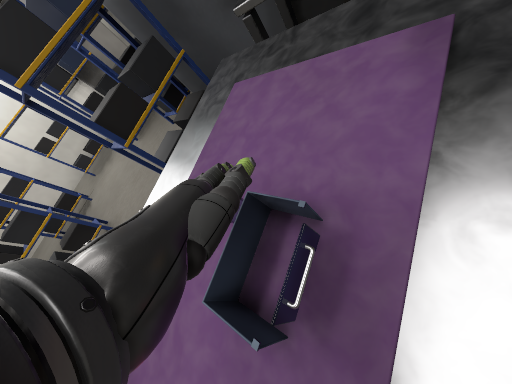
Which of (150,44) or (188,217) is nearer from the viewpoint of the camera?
(188,217)

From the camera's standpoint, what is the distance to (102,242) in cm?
7.1

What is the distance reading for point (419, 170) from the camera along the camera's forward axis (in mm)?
251

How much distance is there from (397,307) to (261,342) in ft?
0.507

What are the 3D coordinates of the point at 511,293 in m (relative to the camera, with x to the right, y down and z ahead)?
(0.238, 0.094, 0.179)

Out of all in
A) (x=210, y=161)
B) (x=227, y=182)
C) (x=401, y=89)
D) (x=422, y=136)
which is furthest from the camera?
(x=210, y=161)

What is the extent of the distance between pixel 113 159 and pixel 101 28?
7.654 ft

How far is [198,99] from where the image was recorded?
1877 millimetres

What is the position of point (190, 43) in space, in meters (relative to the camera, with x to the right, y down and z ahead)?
(-0.572, -1.297, 1.681)

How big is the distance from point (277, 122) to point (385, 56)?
226 mm

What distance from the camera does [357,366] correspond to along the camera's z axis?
20.9cm

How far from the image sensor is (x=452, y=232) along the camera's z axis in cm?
21.7

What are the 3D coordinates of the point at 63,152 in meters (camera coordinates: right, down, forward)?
(-4.842, -0.994, 4.842)

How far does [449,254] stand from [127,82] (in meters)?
2.136

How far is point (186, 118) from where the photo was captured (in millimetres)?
1842

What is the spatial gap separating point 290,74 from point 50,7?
1.648 meters

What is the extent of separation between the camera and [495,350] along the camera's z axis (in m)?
0.172

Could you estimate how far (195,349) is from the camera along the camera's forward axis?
1.065 ft

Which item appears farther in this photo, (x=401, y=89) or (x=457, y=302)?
(x=401, y=89)

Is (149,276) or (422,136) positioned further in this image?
(422,136)

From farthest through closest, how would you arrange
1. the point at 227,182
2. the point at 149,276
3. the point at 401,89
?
the point at 401,89 → the point at 227,182 → the point at 149,276

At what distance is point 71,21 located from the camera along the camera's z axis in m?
1.107

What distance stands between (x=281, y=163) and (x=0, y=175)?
265.54 inches
